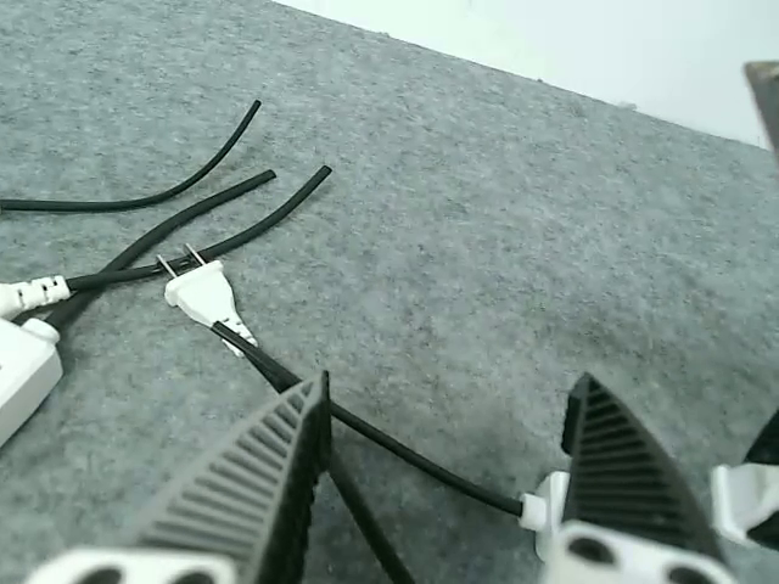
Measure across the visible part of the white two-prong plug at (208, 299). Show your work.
Actual size: about 1.7 cm
Edge pixels: (182, 311), (231, 289)
Size in pixels = sqrt((231 - 182)^2 + (311 - 289)^2) = 54 px
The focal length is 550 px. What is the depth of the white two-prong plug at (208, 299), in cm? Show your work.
Depth = focal length * actual size / size in pixels = 550 * 1.7 / 54 = 17.3 cm
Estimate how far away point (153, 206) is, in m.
0.210
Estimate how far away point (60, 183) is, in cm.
20.4
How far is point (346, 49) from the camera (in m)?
0.306
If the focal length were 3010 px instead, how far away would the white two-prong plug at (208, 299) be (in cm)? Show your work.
Depth = focal length * actual size / size in pixels = 3010 * 1.7 / 54 = 94.8 cm
